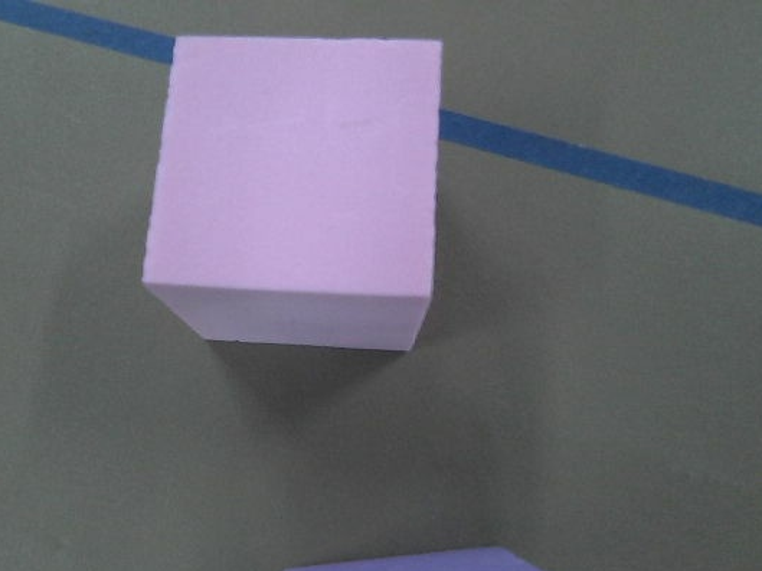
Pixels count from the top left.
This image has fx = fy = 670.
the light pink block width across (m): 0.061
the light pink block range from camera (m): 0.144
